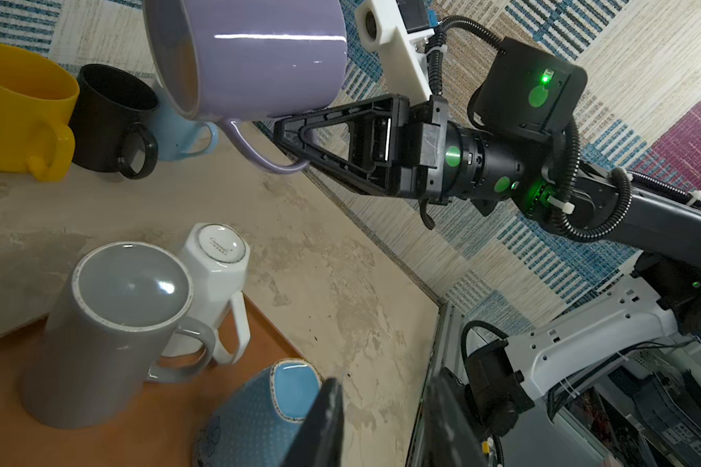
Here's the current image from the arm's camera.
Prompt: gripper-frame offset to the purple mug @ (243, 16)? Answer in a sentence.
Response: It's 69 mm left, 85 mm up and 131 mm forward.

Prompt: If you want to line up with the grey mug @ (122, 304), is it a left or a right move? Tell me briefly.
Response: left

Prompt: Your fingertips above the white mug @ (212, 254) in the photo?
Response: No.

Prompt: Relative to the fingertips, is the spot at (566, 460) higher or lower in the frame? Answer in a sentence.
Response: In the frame, the spot at (566, 460) appears lower than the fingertips.

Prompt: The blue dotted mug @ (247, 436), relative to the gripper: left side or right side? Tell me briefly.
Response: Hmm, left.

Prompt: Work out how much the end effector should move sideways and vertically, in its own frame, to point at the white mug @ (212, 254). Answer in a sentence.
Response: To line the gripper up with the white mug @ (212, 254) in its own frame, it should move 155 mm left and 97 mm down.

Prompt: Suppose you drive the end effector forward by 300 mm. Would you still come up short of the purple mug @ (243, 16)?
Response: No

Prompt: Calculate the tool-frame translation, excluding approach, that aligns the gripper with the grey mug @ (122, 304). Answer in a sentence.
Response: Aligning the claw with the grey mug @ (122, 304) in gripper coordinates takes 178 mm left and 80 mm down.

